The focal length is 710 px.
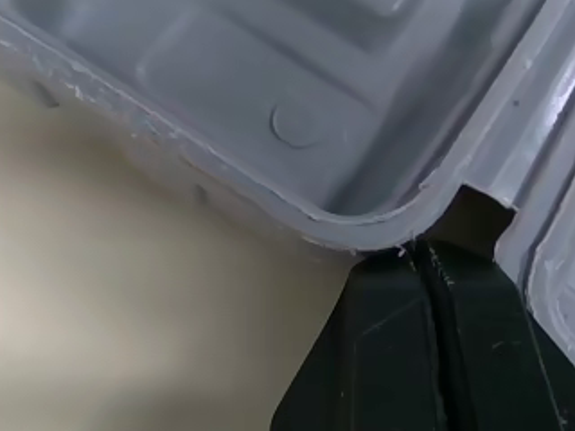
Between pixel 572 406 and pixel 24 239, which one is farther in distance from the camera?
pixel 24 239

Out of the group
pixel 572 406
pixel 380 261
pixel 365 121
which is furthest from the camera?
pixel 365 121

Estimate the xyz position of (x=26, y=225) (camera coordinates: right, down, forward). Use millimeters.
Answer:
(-36, 1, 100)

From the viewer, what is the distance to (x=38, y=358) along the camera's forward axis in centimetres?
9.7

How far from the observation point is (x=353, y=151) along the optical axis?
0.336 feet

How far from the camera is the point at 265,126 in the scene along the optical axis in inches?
4.08

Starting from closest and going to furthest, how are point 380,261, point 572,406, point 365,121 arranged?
point 572,406, point 380,261, point 365,121

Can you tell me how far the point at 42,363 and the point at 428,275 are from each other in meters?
0.053

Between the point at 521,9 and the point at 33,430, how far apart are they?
0.094 metres

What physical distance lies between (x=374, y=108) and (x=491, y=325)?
4.8 cm

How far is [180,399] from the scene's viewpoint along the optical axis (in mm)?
94

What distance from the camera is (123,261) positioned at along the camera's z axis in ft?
0.319

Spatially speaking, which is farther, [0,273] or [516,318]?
[0,273]

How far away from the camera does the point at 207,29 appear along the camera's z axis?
0.364 feet

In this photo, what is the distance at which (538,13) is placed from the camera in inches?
4.23

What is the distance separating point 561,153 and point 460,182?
0.057 ft

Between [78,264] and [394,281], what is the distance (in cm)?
4.6

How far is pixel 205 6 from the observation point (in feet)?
0.370

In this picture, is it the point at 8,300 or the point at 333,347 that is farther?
the point at 8,300

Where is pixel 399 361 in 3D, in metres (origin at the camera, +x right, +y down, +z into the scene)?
(0.010, 0.013, 0.064)

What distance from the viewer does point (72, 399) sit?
96mm

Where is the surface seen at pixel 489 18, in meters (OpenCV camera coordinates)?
(0.033, -0.032, 0.112)

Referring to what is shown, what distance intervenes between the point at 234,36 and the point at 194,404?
0.182ft
